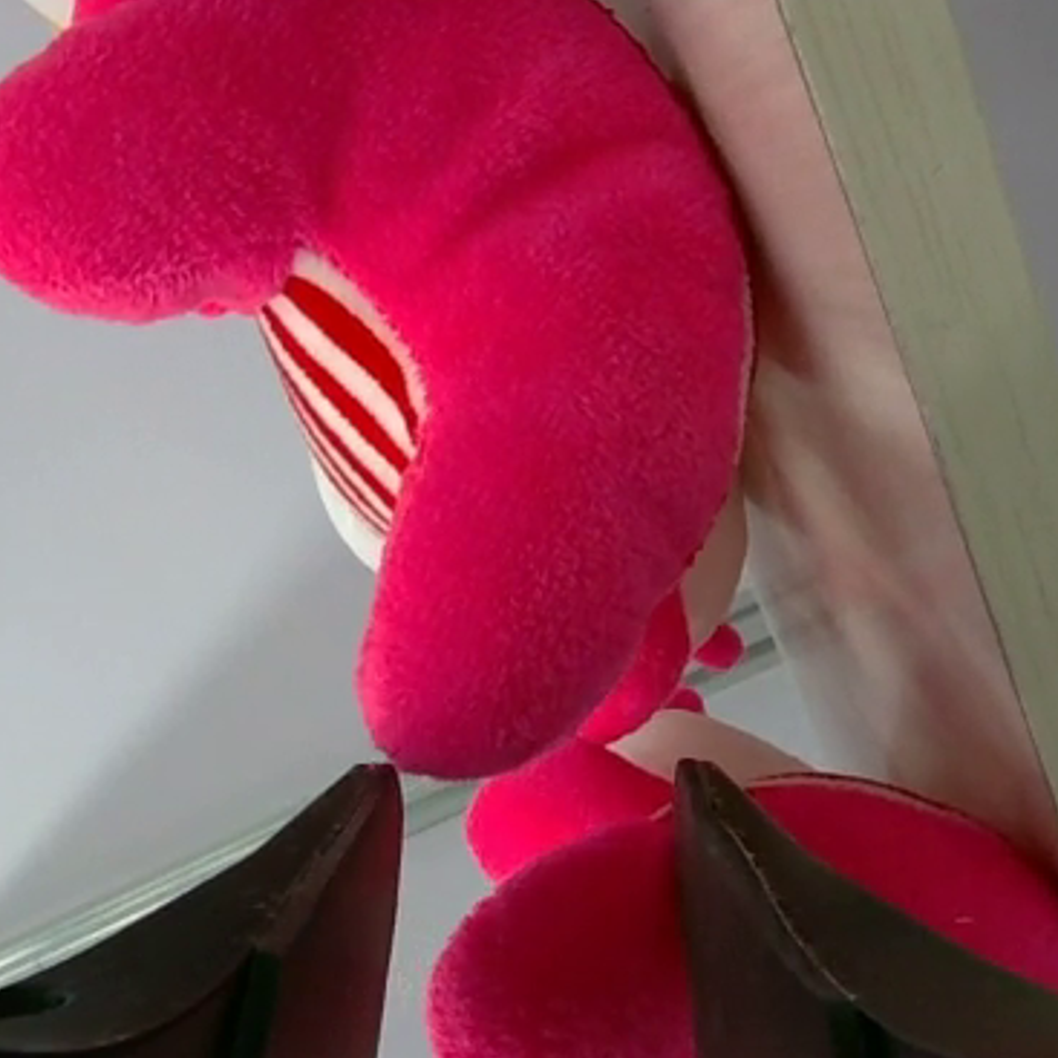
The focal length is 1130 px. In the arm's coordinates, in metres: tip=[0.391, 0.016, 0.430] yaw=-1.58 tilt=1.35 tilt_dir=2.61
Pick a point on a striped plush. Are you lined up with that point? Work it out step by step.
Striped plush: pixel (419, 165)
Going straight down, the gripper lands at: (956, 619)
Gap right in the image ≈ -0.076 m
Gap up in the image ≈ -0.009 m (as if seen from straight overhead; perspective puts the point's pixel above the landing spot)
Image right, in the arm's axes = (cos(yaw), sin(yaw)) = (cos(-1.58), sin(-1.58)) = (-0.009, -1.000)
Image up, in the arm's axes = (-sin(yaw), cos(yaw)) = (1.000, -0.009)
Move = gap right * image right + gap up * image up = -0.076 * (-0.009, -1.000) + (-0.009) * (1.000, -0.009) = (-0.008, 0.076) m
New position = tip + move = (0.391, 0.016) + (-0.008, 0.076) = (0.383, 0.092) m
Length of the move = sqrt((-0.008)^2 + 0.076^2) = 0.076 m
Lined up (within 0.02 m)? 0.076 >= 0.02, so no
